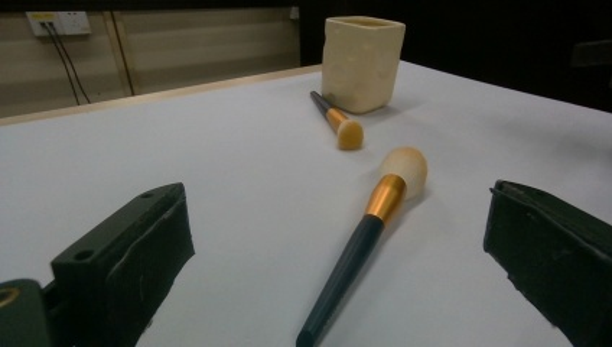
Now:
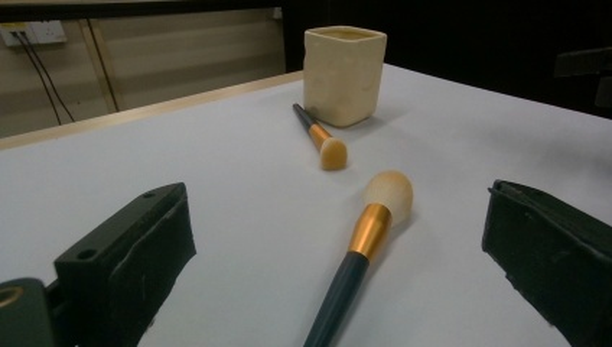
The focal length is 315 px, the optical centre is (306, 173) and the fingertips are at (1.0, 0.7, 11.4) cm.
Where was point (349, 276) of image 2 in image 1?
[365, 236]
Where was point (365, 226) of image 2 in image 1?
[382, 193]
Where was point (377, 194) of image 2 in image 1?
[393, 166]
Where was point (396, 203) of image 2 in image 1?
[411, 175]
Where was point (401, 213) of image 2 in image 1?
[416, 186]
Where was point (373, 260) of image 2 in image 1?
[388, 225]
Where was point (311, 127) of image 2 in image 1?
[328, 111]
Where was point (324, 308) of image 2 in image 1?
[334, 273]
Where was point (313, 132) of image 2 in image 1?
[331, 115]
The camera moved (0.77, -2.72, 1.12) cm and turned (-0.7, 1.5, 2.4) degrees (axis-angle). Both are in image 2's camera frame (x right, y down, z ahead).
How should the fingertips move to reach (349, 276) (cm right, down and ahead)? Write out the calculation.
In image 1: (365, 236)
Lens distortion: small
With the camera's turn undone = (365, 236) rotated by (0.7, -1.5, -2.4) degrees = (359, 229)
Disparity in y = 229 - 276 = -47 px
Pixels from centre = 229 - 173 = 56 px
Depth = (focal length * move down - pixels from centre * move ahead) / disparity = (315 * (-2.72) - 56 * 1.12) / (-47) = (-856.8 - 62.72) / (-47) = -919.52 / (-47) = 19.6 cm
Right of the camera = (x - centre x) * depth / focal length = (349 - 306) * 19.6 / 315 = 2.7 cm
Down from the camera = (y - centre y) * depth / focal length = (276 - 173) * 19.6 / 315 = 6.4 cm
From the fingertips = (right, down, depth) - fingertips = (2.7, 6.4, 19.6) - (1.0, 0.7, 11.4) = (1.7, 5.7, 8.2) cm
Would closing now pinch that exact spot? no
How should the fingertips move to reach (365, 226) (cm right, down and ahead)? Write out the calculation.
In image 1: (382, 193)
Lens distortion: small
With the camera's turn undone = (382, 193) rotated by (0.7, -1.5, -2.4) degrees = (374, 186)
Disparity in y = 186 - 226 = -40 px
Pixels from centre = 186 - 173 = 13 px
Depth = (focal length * move down - pixels from centre * move ahead) / disparity = (315 * (-2.72) - 13 * 1.12) / (-40) = (-856.8 - 14.56) / (-40) = -871.36 / (-40) = 21.8 cm
Right of the camera = (x - centre x) * depth / focal length = (365 - 306) * 21.8 / 315 = 4.1 cm
Down from the camera = (y - centre y) * depth / focal length = (226 - 173) * 21.8 / 315 = 3.7 cm
From the fingertips = (right, down, depth) - fingertips = (4.1, 3.7, 21.8) - (1.0, 0.7, 11.4) = (3.1, 3.0, 10.4) cm
Would closing now pinch that exact spot? no
